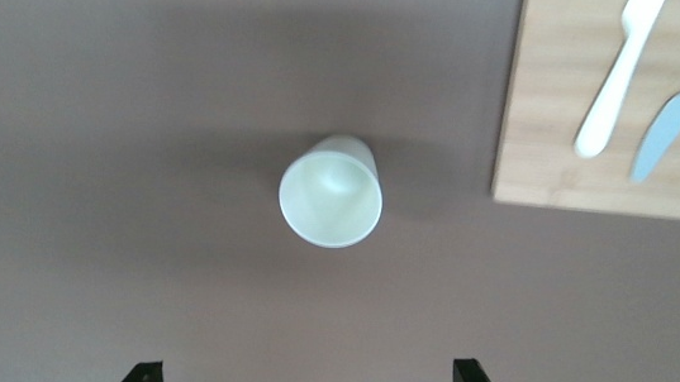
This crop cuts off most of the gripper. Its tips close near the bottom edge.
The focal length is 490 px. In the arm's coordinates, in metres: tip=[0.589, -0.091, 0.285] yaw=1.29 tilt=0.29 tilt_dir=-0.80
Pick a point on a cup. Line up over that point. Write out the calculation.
Cup: pixel (317, 206)
Going straight down, the gripper lands at: (364, 167)
Error right in the picture ≈ -0.040 m
Error up in the picture ≈ -0.041 m
Picture right, in the arm's axes = (cos(yaw), sin(yaw)) = (cos(1.29), sin(1.29)) = (0.277, 0.961)
Picture up, in the arm's axes = (-sin(yaw), cos(yaw)) = (-0.961, 0.277)
Move = error right · picture right + error up · picture up = -0.040 · (0.277, 0.961) + (-0.041) · (-0.961, 0.277) = (0.028, -0.050) m
New position = tip + move = (0.589, -0.091) + (0.028, -0.050) = (0.617, -0.141) m
Distance to move = √(0.028² + (-0.050)²) = 0.057 m
Lined up to begin with (within 0.02 m)? 0.057 ≥ 0.02, so no
